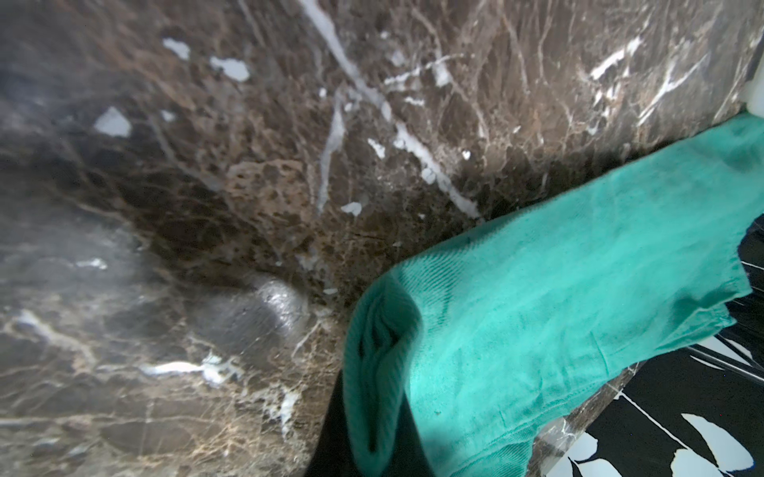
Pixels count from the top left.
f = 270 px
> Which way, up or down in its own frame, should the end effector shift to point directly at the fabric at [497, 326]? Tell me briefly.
Go down.
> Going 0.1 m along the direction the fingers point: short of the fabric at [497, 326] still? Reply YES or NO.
NO.
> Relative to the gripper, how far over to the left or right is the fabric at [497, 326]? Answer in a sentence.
For the fingers to line up with the fabric at [497, 326], the hand should shift 0.076 m right.
